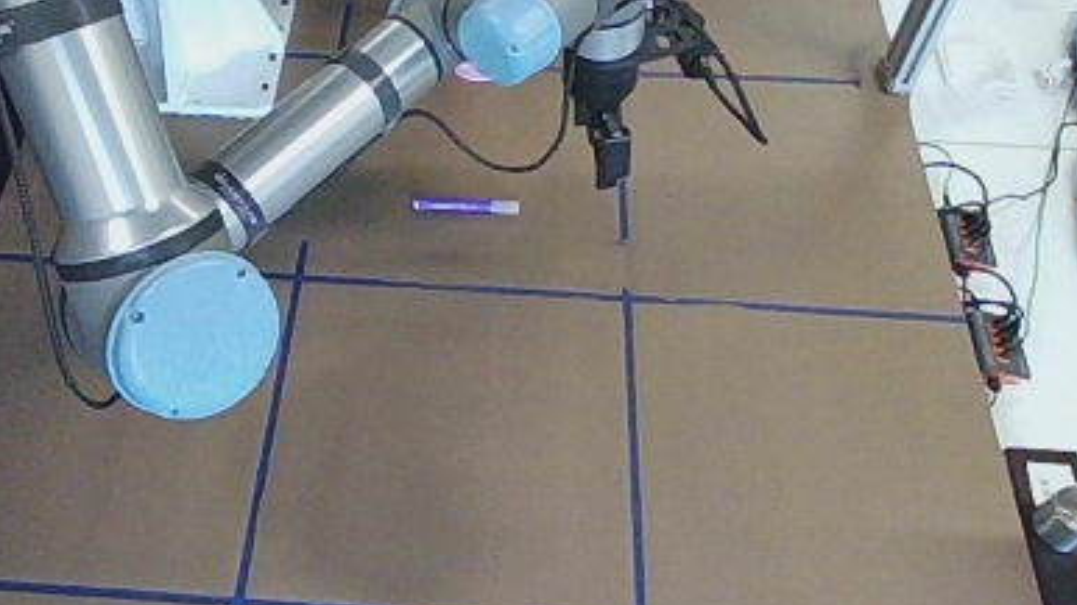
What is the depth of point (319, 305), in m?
1.23
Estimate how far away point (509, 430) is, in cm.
113.7
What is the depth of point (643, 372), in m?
1.18
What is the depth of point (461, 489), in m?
1.09
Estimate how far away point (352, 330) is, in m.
1.21
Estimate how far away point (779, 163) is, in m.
1.37
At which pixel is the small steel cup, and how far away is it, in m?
(1070, 517), 1.084 m
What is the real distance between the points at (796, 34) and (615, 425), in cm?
73.3
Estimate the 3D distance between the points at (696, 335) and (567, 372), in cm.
16.1
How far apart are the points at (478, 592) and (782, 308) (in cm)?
51.0
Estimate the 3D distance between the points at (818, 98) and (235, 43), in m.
0.82
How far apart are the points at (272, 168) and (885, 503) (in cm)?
72.6
